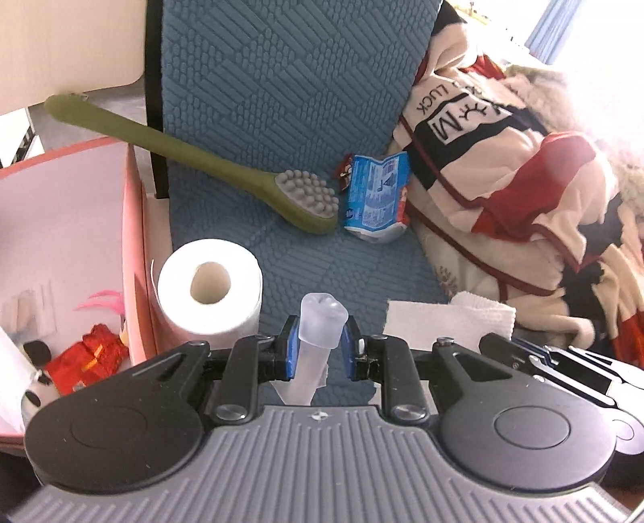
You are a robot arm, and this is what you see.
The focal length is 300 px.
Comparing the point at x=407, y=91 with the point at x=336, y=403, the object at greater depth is the point at x=407, y=91.
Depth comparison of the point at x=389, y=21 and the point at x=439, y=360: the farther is the point at x=389, y=21.
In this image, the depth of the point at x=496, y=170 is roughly 330 mm.
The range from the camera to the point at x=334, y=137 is 435 mm.
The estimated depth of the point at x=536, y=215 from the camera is 287 mm.
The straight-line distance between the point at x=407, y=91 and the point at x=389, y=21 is 117 mm.
